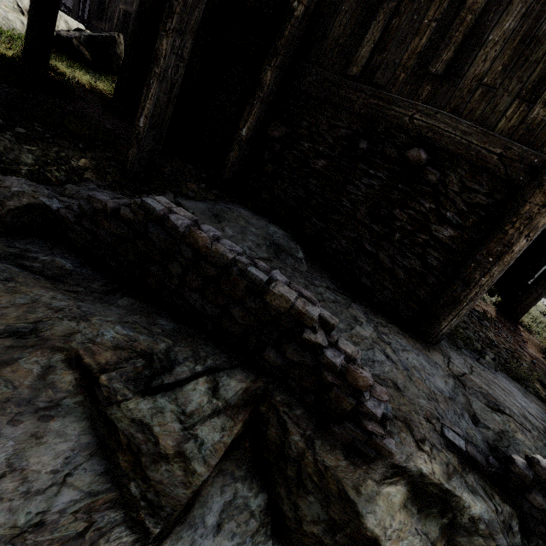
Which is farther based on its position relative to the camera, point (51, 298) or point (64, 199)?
point (64, 199)

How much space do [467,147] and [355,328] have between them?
3041mm

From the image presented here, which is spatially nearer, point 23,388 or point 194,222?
point 23,388

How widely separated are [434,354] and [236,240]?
350 centimetres

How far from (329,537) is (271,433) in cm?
84

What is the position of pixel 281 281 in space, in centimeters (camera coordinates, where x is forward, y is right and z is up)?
(221, 7, -7)

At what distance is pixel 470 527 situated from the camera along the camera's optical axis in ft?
7.63

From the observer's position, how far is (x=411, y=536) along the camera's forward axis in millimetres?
2125

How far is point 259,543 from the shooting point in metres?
2.18

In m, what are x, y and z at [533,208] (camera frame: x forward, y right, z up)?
(3.54, 3.38, 0.83)

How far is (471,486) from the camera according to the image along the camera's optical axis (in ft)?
8.27

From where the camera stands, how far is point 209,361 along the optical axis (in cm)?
227

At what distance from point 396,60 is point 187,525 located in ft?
20.2

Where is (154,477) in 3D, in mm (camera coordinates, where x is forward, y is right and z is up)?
(1687, -730, -1262)

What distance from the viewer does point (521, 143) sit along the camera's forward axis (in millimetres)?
3637

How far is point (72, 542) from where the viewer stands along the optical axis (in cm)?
153

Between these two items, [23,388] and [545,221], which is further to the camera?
[545,221]

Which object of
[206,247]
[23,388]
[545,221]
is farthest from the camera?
[545,221]

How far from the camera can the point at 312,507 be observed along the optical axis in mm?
2172

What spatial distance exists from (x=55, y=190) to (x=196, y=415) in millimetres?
3179

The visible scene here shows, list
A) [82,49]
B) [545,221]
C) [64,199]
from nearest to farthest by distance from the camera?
1. [64,199]
2. [545,221]
3. [82,49]

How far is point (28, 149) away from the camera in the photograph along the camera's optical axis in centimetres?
365

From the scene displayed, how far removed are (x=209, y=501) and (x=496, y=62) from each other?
19.5ft
